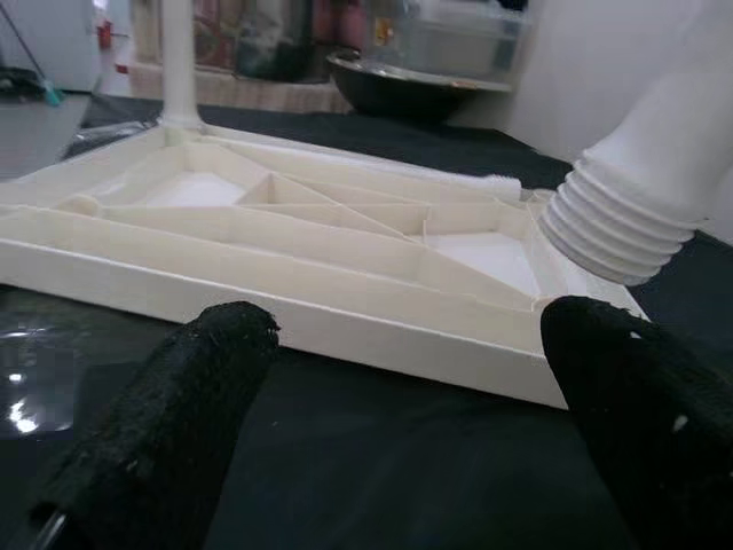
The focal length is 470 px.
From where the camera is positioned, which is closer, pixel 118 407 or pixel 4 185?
pixel 118 407

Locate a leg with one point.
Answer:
[612, 224]

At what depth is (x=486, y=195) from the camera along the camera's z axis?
1.729ft

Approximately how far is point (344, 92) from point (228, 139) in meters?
0.546

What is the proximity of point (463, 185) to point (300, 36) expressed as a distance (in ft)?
2.877

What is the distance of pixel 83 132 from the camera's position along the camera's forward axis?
635 millimetres

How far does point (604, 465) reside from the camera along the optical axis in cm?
7.8

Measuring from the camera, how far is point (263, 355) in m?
0.095

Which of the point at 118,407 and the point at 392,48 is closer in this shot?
the point at 118,407

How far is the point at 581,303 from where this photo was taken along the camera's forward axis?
0.303 ft

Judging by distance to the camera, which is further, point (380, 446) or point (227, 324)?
point (380, 446)

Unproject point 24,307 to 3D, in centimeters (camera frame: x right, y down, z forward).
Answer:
(-22.7, 2.3, 30.2)

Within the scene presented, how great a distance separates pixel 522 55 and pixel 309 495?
41.84 inches

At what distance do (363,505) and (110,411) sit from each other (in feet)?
0.616

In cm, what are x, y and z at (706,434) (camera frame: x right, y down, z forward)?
(4.2, 2.0, 5.8)

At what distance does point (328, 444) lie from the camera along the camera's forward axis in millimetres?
249

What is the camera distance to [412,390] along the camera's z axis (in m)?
0.292

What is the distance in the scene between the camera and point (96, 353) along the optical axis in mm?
277
